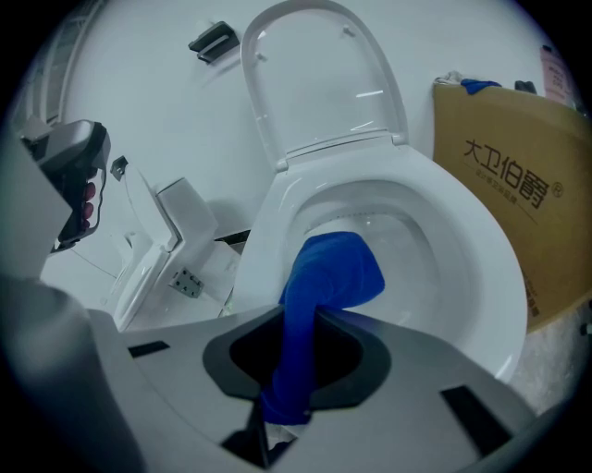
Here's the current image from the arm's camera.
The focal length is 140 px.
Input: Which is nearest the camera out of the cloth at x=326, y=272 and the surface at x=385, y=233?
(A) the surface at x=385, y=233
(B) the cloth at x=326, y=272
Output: B
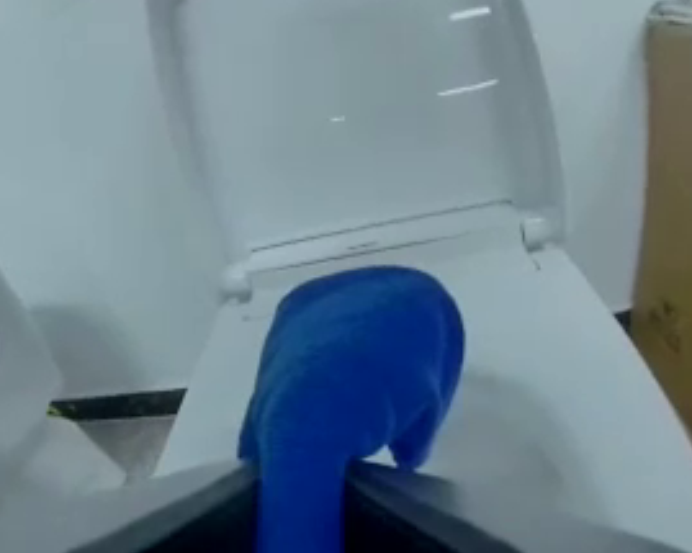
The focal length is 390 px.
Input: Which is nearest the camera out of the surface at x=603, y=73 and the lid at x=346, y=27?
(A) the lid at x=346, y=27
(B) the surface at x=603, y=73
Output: A
